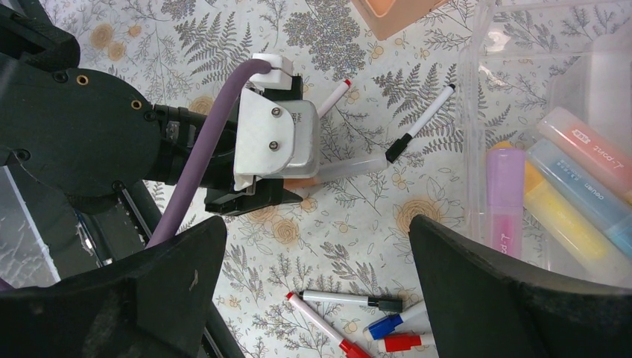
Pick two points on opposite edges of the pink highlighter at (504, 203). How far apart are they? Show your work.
Real span ~ 2.3 cm
Edge pixels: (487, 203), (522, 204)
Span in pixels = sqrt((522 - 487)**2 + (204 - 203)**2) = 35 px
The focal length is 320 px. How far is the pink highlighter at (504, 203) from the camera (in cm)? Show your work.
Depth = focal length * real span / span in pixels = 320 * 2.3 / 35 = 21.0 cm
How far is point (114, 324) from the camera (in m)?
0.069
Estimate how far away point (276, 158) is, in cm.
17.9
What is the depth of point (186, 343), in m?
0.105
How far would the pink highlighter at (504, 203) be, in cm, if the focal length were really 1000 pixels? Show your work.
Depth = focal length * real span / span in pixels = 1000 * 2.3 / 35 = 65.7 cm
